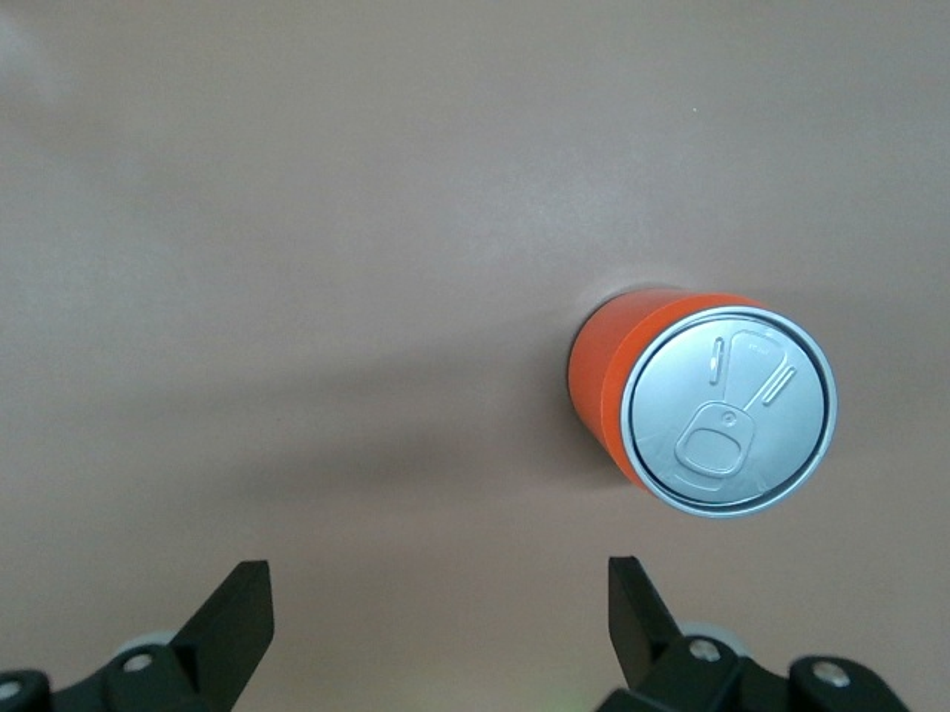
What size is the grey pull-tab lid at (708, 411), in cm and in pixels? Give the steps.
True size: about 16.3 cm
Edges: (622, 411), (836, 411)
Apparent size = 836 - 622 = 214 px
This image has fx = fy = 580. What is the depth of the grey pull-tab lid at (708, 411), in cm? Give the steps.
Distance from the camera = focal length * true size / apparent size = 580 * 16.3 / 214 = 44.2 cm
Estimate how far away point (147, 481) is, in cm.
65.6
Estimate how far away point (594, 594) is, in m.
0.677
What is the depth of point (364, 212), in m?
0.612
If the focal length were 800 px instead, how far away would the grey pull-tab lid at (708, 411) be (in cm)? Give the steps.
Distance from the camera = focal length * true size / apparent size = 800 * 16.3 / 214 = 60.9 cm
